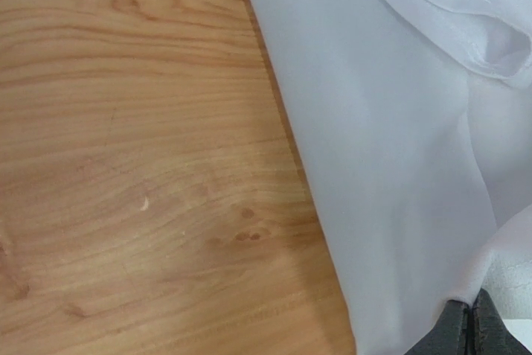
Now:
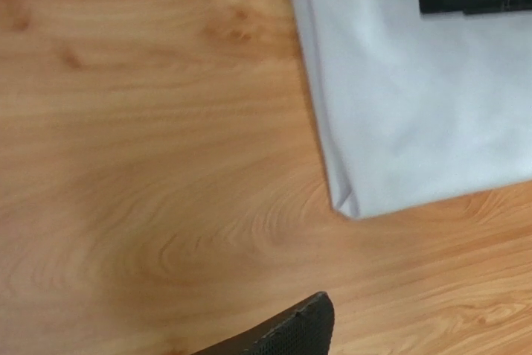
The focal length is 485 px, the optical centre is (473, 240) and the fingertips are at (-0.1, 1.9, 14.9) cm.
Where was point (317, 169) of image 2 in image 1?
[346, 352]
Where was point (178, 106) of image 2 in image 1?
[189, 329]
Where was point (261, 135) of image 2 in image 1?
[281, 334]
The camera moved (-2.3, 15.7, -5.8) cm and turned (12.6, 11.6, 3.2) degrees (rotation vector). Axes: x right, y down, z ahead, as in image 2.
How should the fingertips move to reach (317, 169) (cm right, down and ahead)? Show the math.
Match in image 1: (346, 352)
Lens distortion: small
Without the rotation = (346, 352) rotated by (-12.6, -11.6, -3.2) degrees = (228, 499)
Parallax in y = 499 − 169 = 330 px
Pixels from centre = 499 − 240 = 259 px
Depth = (focal length × move down − pixels from centre × move ahead) / parallax = (485 × 15.7 − 259 × (-5.8)) / 330 = (7614.5 − (-1502.2)) / 330 = 9116.7 / 330 = 27.6 cm
Right of the camera = (x − centre x) × depth / focal length = (317 − 473) × 27.6 / 485 = -8.9 cm
Down from the camera = (y − centre y) × depth / focal length = (169 − 240) × 27.6 / 485 = -4.0 cm
Offset = (right, down, depth) − fingertips = (-8.9, -4.0, 27.6) − (-0.1, 1.9, 14.9) = (-8.8, -5.9, 12.7) cm
If I closed now, would that point be between the fingertips? no
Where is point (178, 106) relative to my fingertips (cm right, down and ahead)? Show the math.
Match in image 1: (189, 329)
Lens distortion: small
Without the rotation = (189, 329) rotated by (-12.6, -11.6, -3.2) degrees = (15, 496)
Parallax in y = 496 − 106 = 390 px
Pixels from centre = 496 − 240 = 256 px
Depth = (focal length × move down − pixels from centre × move ahead) / parallax = (485 × 15.7 − 256 × (-5.8)) / 390 = (7614.5 − (-1484.8)) / 390 = 9099.3 / 390 = 23.3 cm
Right of the camera = (x − centre x) × depth / focal length = (178 − 473) × 23.3 / 485 = -14.2 cm
Down from the camera = (y − centre y) × depth / focal length = (106 − 240) × 23.3 / 485 = -6.4 cm
Offset = (right, down, depth) − fingertips = (-14.2, -6.4, 23.3) − (-0.1, 1.9, 14.9) = (-14.1, -8.3, 8.4) cm
If I closed now, would that point be between the fingertips? no
